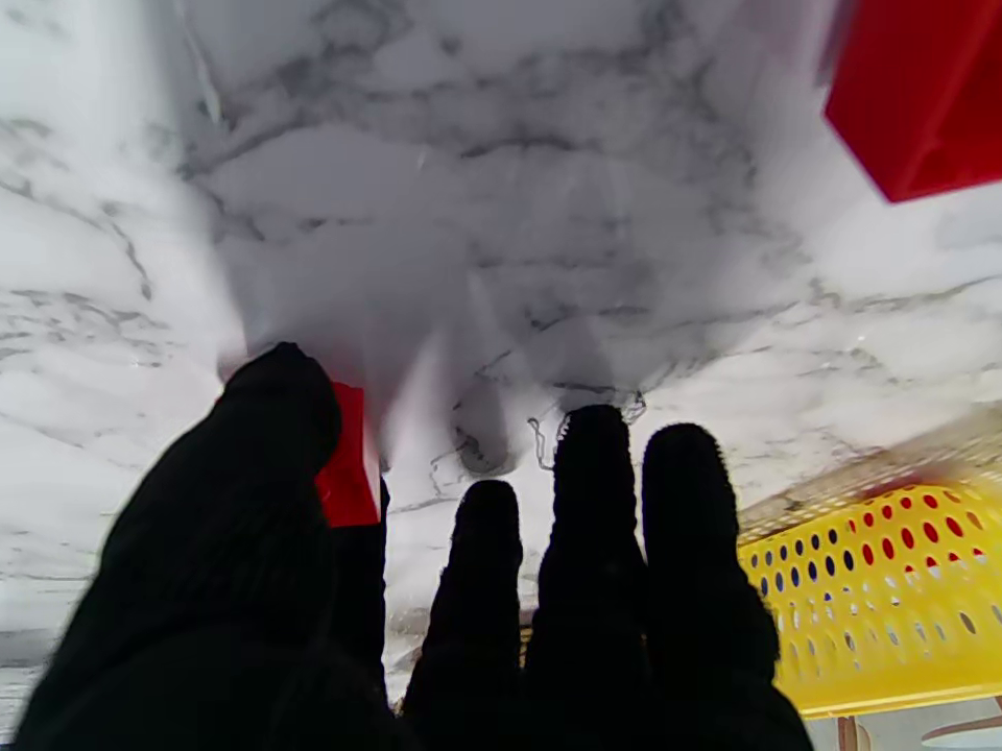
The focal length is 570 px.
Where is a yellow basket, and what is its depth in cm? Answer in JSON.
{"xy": [945, 601], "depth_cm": 17.4}
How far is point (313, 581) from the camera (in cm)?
6.3
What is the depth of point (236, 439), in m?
0.075
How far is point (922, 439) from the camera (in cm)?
18.1
